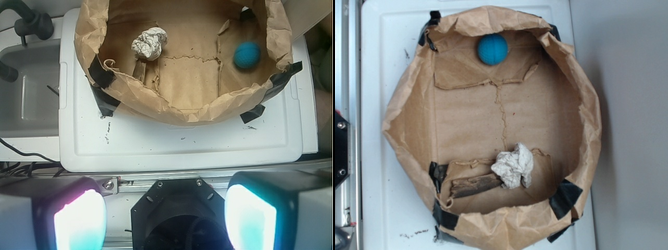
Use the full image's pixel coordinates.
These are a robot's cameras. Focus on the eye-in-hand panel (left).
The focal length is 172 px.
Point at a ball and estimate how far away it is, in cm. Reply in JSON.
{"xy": [247, 54], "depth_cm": 26.3}
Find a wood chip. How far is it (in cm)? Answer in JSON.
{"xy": [139, 68], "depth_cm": 27.5}
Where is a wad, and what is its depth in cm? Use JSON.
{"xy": [150, 43], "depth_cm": 24.7}
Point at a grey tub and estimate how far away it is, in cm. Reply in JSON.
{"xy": [26, 88], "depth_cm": 32.6}
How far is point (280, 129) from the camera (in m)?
0.280
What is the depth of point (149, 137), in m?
0.287
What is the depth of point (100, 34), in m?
0.187
